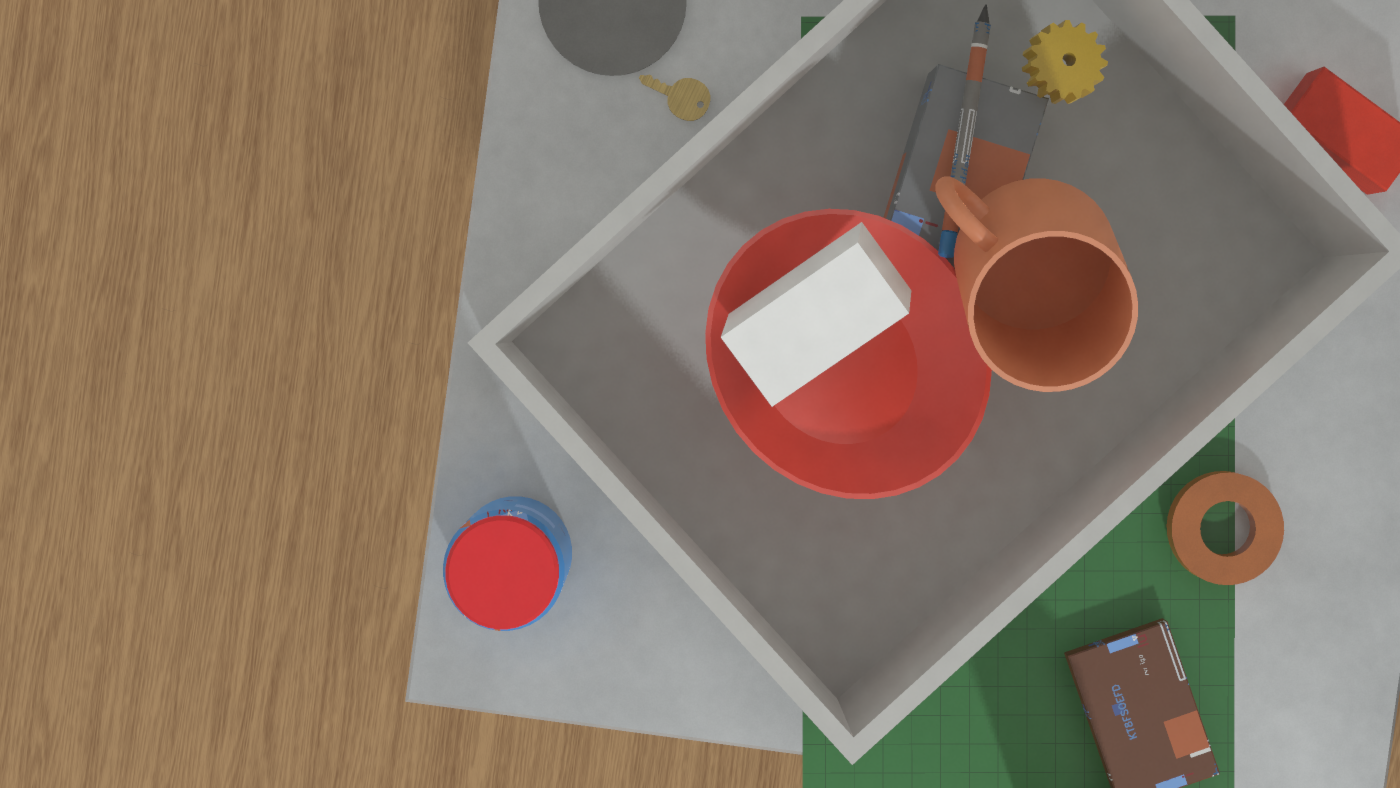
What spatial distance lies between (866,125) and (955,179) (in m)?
0.154

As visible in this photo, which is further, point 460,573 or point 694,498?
point 694,498

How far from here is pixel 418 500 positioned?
2.453 meters

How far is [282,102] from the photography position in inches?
96.26

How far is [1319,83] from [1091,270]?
178mm

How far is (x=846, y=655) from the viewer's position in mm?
1832

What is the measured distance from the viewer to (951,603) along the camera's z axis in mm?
1805

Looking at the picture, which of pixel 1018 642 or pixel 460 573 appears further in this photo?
pixel 1018 642

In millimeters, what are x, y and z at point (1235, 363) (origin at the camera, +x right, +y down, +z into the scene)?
(295, -17, 1745)

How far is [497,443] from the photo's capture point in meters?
1.831

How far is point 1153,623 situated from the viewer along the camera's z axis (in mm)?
1827

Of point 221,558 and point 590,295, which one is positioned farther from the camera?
point 221,558

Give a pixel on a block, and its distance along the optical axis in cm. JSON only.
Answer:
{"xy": [817, 314], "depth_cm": 164.7}

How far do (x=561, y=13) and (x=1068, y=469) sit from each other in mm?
393

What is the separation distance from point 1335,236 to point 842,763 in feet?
1.353

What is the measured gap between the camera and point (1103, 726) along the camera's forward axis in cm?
181.7

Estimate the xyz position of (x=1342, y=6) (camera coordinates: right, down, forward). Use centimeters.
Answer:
(37.1, -22.4, 182.9)

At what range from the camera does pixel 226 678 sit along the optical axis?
2456 millimetres

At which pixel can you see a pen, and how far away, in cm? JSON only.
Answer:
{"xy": [966, 123], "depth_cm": 174.2}
